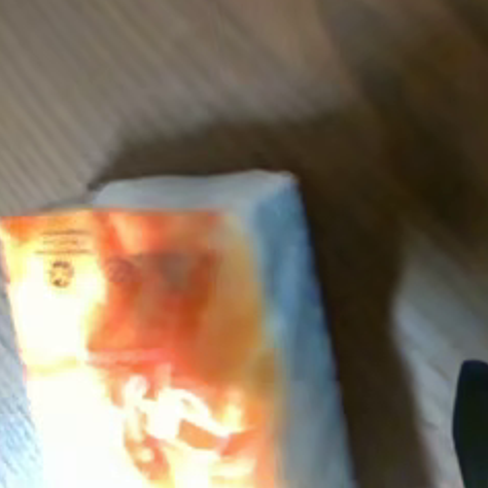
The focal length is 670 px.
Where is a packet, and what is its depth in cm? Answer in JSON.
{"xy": [159, 274], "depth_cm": 9.8}
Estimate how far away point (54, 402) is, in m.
0.111
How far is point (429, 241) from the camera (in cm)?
10.9
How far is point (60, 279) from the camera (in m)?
0.107
